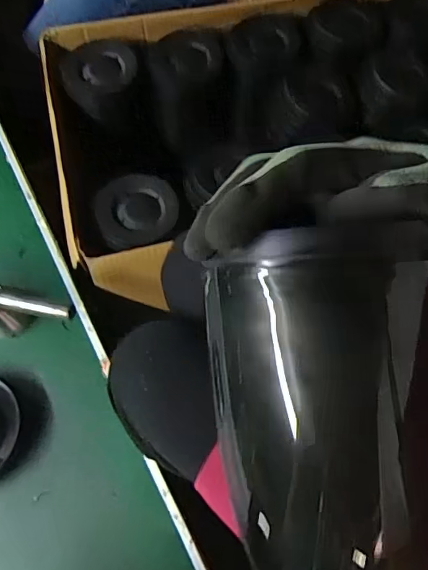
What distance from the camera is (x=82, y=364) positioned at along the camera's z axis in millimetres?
563

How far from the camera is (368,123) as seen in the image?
76.2cm

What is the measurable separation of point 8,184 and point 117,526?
45.9 centimetres

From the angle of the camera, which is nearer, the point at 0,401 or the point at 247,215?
the point at 247,215

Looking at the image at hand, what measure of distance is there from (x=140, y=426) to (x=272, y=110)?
0.532 metres

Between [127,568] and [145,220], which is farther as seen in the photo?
[145,220]

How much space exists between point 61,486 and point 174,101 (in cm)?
55.9

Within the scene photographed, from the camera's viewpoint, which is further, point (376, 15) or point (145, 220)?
point (376, 15)

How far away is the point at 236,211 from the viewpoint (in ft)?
0.668

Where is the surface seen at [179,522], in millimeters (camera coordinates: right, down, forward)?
(-34, 240, 489)

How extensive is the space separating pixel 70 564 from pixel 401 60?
0.825 meters

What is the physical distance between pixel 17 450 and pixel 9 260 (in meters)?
0.233

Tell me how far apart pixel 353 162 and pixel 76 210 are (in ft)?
1.582

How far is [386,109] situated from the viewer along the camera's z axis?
756 millimetres

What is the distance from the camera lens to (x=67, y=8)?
34.36 inches

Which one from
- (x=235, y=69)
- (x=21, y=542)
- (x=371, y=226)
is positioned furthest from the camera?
(x=235, y=69)

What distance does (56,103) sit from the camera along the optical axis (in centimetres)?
69.4

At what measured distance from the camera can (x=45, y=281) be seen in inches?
23.48

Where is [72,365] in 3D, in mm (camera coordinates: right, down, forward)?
(-162, 92, 560)

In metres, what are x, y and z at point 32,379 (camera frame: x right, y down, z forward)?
(-0.204, 0.107, 0.551)

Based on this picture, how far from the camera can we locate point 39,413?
54.1 centimetres

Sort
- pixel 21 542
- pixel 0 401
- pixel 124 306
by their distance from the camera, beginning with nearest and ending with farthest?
1. pixel 21 542
2. pixel 0 401
3. pixel 124 306

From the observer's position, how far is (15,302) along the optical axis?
0.521 meters
